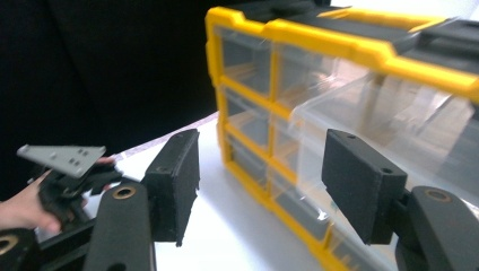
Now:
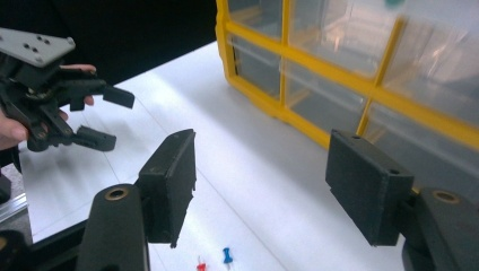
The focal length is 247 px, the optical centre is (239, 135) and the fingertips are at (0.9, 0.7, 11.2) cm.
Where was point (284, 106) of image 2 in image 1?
[269, 197]
